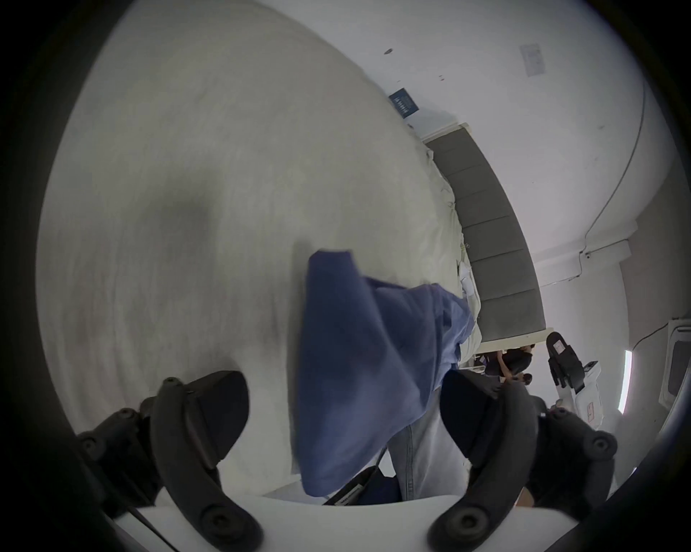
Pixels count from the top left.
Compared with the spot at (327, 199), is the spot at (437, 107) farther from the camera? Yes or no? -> Yes
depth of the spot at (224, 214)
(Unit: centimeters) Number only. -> 10.6
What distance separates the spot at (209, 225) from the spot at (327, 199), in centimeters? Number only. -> 11.5
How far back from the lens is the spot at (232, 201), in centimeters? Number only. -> 11.1
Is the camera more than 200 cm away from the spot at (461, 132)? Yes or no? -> No
